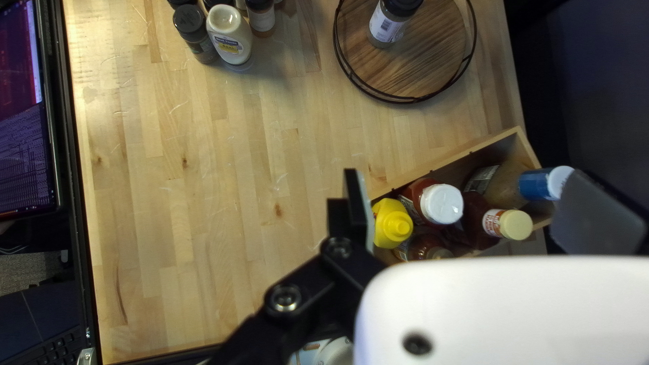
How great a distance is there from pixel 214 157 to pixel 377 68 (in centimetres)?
31.3

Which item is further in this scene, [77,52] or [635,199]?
[635,199]

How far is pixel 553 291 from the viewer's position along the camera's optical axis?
8.0 centimetres

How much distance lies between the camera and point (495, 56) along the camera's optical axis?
645 millimetres

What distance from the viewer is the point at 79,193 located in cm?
56.9

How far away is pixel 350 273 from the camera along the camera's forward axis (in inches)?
4.09

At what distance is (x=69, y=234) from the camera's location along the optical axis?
0.58m

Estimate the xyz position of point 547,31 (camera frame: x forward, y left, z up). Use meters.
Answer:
(0.769, -0.500, 0.315)

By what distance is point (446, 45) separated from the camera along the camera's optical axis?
0.61 meters

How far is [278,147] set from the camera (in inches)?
23.67

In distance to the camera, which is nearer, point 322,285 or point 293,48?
point 322,285

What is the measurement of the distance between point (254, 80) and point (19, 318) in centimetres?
70.5

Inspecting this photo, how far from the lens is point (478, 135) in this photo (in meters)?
0.63

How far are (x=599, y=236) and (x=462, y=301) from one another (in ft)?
0.29

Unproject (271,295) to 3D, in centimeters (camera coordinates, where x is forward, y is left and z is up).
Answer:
(10.4, 1.4, -3.5)

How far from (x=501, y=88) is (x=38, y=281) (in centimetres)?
177.2

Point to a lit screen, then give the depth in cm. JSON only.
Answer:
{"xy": [19, 108], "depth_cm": 58.5}
